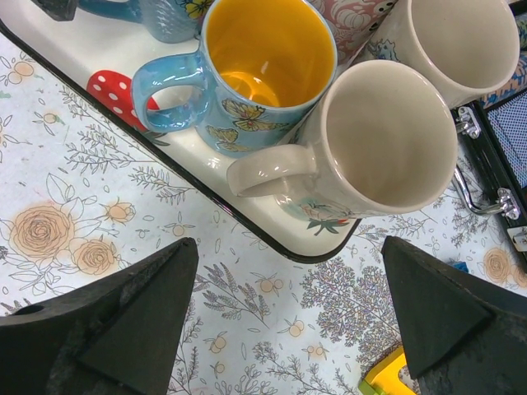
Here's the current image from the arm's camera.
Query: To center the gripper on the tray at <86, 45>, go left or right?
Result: left
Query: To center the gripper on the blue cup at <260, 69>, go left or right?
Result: left
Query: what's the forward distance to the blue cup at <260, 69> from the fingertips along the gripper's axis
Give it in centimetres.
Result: 19.9 cm
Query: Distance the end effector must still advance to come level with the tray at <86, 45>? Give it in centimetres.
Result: 20.1 cm
